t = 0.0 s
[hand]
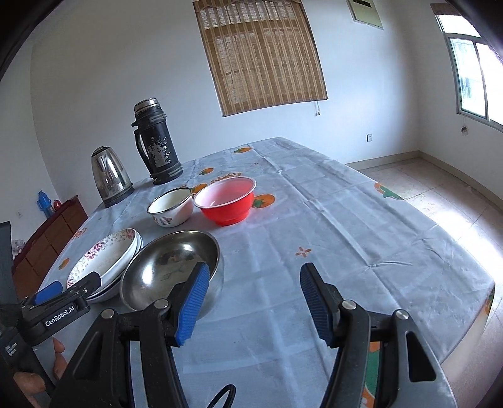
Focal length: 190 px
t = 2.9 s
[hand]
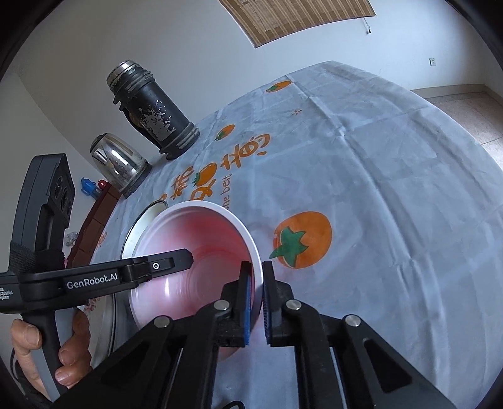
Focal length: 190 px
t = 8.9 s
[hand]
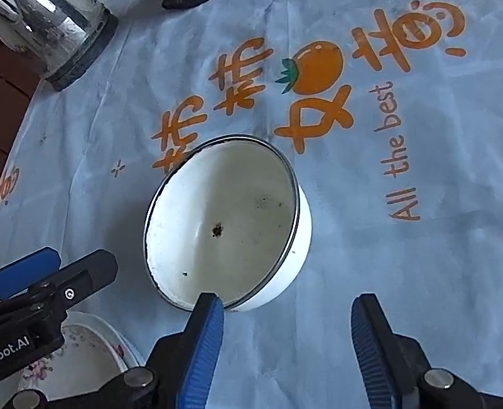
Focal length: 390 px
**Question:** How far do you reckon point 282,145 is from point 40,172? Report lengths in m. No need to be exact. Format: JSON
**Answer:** {"estimate_m": 0.4}

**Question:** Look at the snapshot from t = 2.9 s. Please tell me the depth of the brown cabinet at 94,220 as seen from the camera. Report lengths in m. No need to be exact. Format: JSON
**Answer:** {"estimate_m": 1.6}

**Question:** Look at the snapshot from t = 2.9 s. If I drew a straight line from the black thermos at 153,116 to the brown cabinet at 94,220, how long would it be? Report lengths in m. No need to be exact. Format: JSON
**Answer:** {"estimate_m": 2.0}

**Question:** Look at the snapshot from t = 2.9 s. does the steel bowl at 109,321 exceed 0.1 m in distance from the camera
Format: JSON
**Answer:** {"estimate": true}

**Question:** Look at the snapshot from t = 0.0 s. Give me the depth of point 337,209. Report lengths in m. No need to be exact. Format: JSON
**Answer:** {"estimate_m": 0.3}

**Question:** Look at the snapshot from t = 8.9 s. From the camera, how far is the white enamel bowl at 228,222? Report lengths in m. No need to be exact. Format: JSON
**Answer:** {"estimate_m": 0.3}

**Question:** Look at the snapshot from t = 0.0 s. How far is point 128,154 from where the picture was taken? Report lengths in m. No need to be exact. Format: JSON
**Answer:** {"estimate_m": 1.7}

